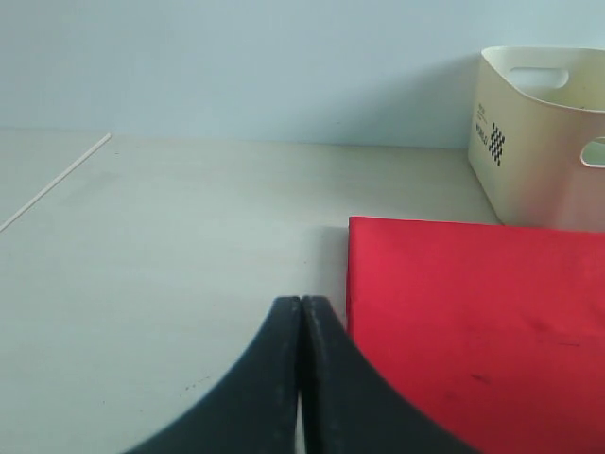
closer to camera (the spot at pixel [113, 174] vs the spot at pixel [465, 306]) - The spot at pixel [465, 306].
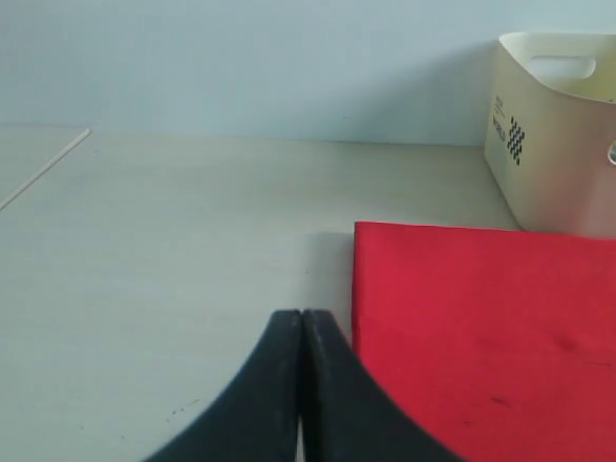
closer to camera (the spot at pixel [266, 309] vs the spot at pixel [108, 165]) - The spot at pixel [266, 309].
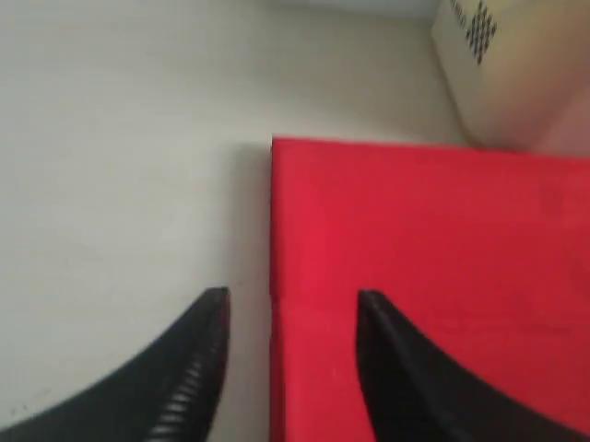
closer to camera (the spot at pixel [134, 58] vs the spot at pixel [171, 422]) - The spot at pixel [171, 422].
